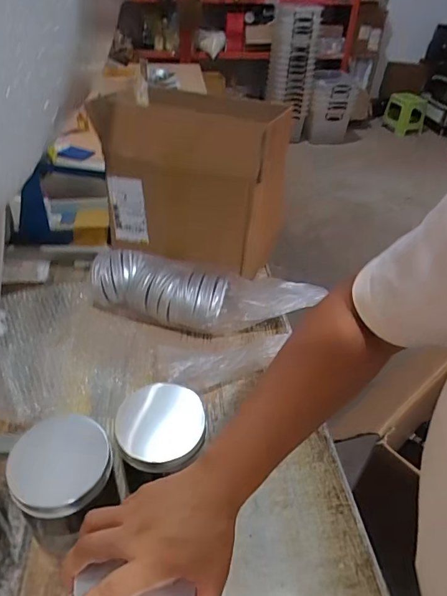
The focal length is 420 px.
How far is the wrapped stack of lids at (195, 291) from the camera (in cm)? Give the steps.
Edges: (91, 262), (314, 306)
Physical size ≈ 38.3 cm
Size in the image = √((314 − 91)² + (306 − 262)²) = 227 px
Distance from the camera = focal length × physical size ÷ size in the image = 420 × 38.3 ÷ 227 = 70.9 cm
